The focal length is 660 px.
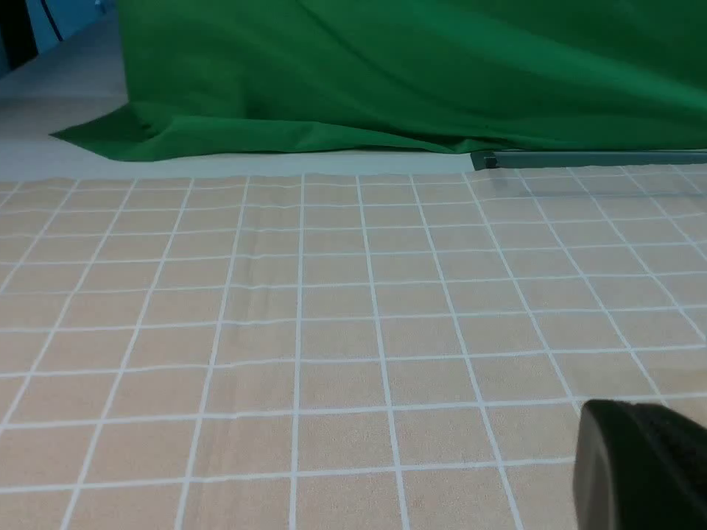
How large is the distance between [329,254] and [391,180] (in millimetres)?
134

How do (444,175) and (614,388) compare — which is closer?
(614,388)

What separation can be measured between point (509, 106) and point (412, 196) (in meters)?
0.14

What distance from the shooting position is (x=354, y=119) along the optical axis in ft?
2.01

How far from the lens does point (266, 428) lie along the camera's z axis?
1.063 feet

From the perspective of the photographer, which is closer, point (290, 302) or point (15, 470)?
point (15, 470)

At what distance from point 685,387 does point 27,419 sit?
33.5 centimetres

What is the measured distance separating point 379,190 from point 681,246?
0.23m

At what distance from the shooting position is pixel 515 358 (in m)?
0.37

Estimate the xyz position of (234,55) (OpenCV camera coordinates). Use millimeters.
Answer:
(-104, -183, 591)

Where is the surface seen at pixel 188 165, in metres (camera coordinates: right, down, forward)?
(-0.145, -0.088, 0.594)

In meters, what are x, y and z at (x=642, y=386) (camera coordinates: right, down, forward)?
(0.153, 0.065, 0.348)

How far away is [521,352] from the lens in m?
0.37

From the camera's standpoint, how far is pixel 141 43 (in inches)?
23.12

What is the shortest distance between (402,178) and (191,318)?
0.809ft

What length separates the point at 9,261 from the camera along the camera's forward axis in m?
0.46

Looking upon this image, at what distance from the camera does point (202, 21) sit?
0.58 meters

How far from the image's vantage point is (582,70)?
59.6cm

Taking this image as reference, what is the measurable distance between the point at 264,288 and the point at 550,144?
0.34 metres

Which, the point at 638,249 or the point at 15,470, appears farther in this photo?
the point at 638,249

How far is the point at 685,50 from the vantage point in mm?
592

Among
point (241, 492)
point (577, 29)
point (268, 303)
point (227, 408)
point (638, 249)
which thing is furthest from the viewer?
point (577, 29)

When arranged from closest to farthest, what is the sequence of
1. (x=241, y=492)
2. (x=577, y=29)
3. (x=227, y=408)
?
(x=241, y=492) < (x=227, y=408) < (x=577, y=29)
